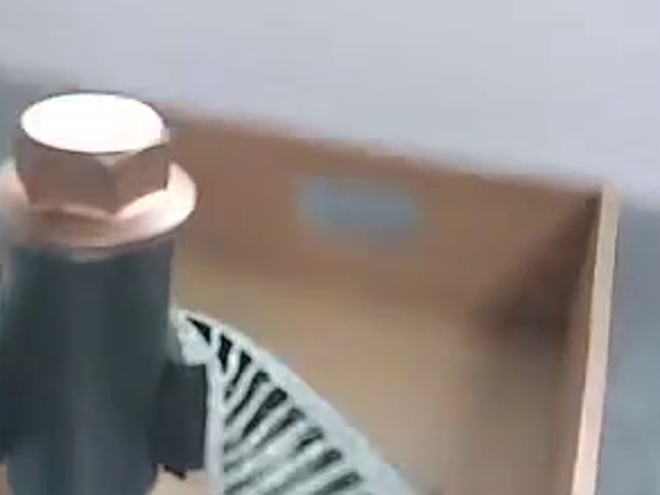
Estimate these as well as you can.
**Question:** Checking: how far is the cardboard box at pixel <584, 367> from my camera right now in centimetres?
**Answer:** 31.0 centimeters.

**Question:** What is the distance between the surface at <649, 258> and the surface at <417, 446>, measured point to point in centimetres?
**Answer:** 15.7 centimeters.

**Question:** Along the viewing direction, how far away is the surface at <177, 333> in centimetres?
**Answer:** 12.1 centimeters.

